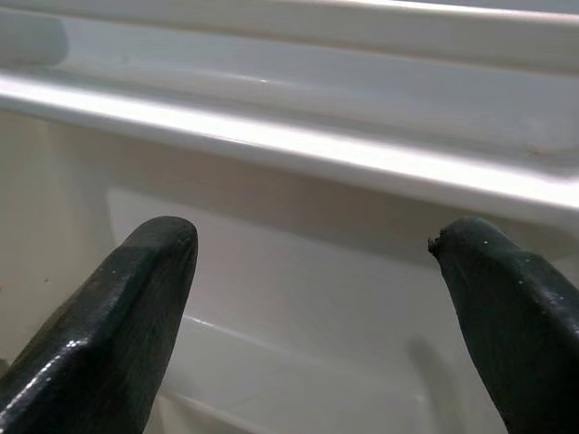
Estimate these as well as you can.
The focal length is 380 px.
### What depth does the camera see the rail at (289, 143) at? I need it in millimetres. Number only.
133

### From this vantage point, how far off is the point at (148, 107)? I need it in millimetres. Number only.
153

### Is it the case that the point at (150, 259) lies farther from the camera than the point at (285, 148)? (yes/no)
no

